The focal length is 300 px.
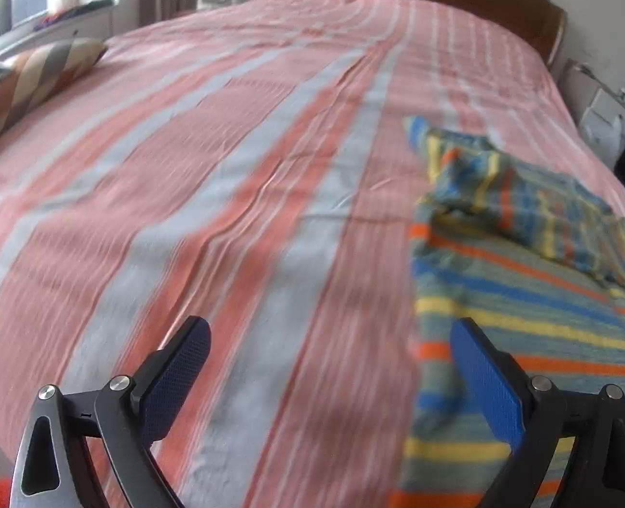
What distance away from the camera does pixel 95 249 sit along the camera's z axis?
14.0 cm

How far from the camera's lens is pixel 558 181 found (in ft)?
0.979

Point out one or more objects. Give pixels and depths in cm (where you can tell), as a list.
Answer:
- small striped shirt [539, 302]: 15.8 cm
- patterned cushion [26, 85]
- pink-striped bedsheet [234, 157]: 21.0 cm

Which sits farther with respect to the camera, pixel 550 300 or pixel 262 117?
pixel 262 117

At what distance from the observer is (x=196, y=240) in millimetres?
157

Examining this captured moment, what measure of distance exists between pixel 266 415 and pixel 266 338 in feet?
0.118

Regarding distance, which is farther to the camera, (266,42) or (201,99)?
(266,42)

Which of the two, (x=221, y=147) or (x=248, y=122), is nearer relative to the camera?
(x=221, y=147)

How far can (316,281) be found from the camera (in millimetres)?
155

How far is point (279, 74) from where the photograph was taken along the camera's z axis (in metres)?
0.335

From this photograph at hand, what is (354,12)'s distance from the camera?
100.1cm

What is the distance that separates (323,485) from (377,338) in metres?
0.075

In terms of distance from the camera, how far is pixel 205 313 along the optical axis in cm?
13.4

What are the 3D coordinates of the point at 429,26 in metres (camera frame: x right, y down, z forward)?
(0.498, -0.980, 0.937)

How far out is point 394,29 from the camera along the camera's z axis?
924 millimetres

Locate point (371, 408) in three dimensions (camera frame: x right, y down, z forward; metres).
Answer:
(0.025, 0.069, 0.118)

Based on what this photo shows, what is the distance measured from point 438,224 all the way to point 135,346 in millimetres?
191
